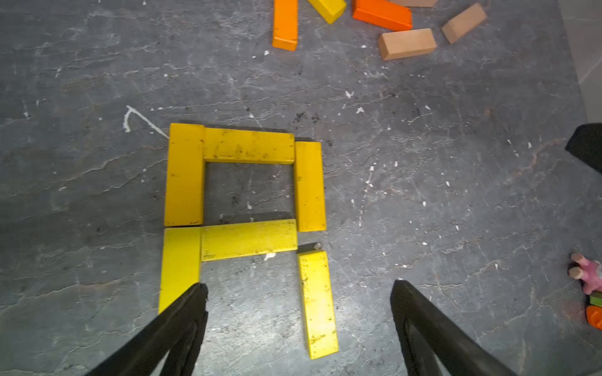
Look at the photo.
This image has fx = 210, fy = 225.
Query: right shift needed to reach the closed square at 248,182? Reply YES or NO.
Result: NO
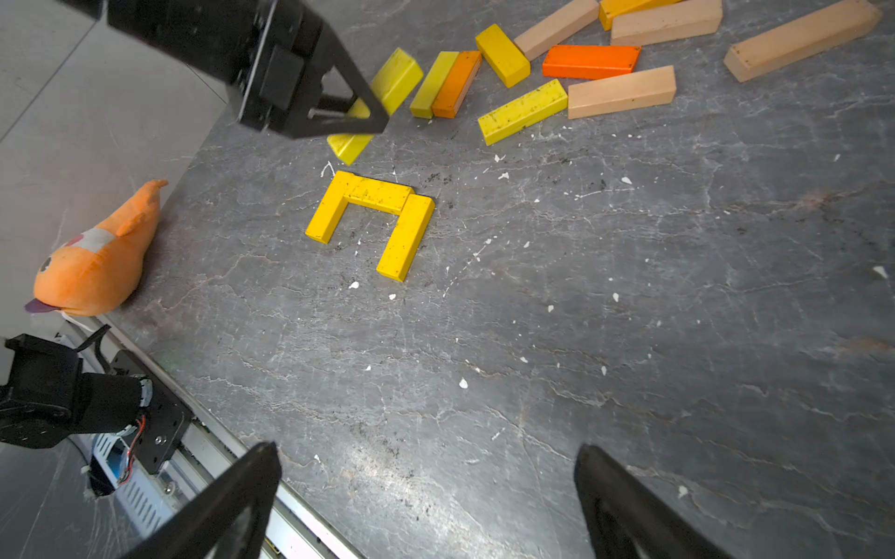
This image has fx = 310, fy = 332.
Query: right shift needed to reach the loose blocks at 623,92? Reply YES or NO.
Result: YES
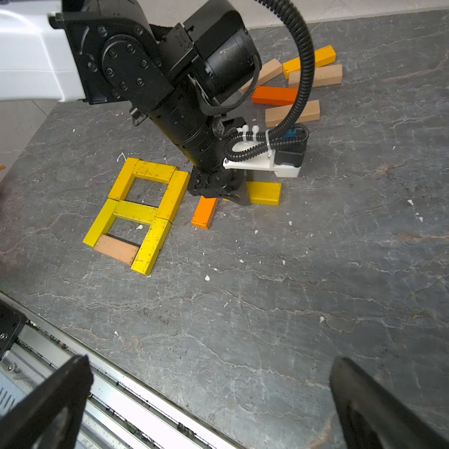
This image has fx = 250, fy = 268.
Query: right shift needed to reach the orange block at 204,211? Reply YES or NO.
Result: NO
